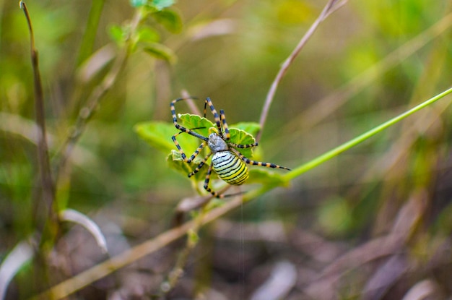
In this picture, how far from the camera is the green leaf @ column 188, row 167? A rough figure will do. Tell me briefly. Answer: Somewhere near 194 mm.
Say whether the spider @ column 219, row 151 sits closer to the lens than the surface at column 113, row 234 does. Yes or no? Answer: yes
From this vantage point, how far off is the surface at column 414, row 204? A rough figure will do. Tell me briefly. Answer: Approximately 265 mm.
From this vantage point, how far off is the broad green leaf @ column 162, row 135? A rough figure will do. Tell me briefly. Answer: About 201 mm.
What depth does the camera see the twig @ column 97, row 97 at? A rough figure will do. Tell me briefly. Answer: Roughly 213 mm.
